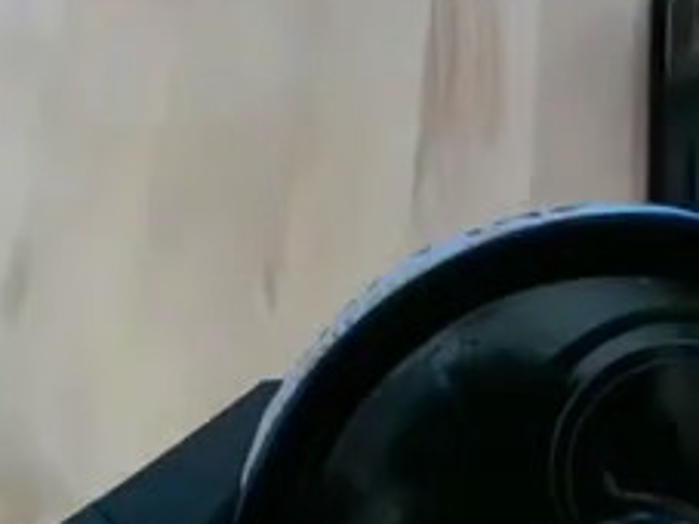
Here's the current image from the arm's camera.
From the viewpoint of this photo, pixel (204, 266) is 37.2 cm away.
The z-distance from the camera to pixel (648, 81) is 41.6 cm.
Pixel (657, 60) appears at a camera distance of 41.8 cm.
From the viewpoint of this photo, pixel (543, 439) is 7.8 cm away.
distance from pixel (204, 266) to pixel (401, 177) is roughly 8.3 cm
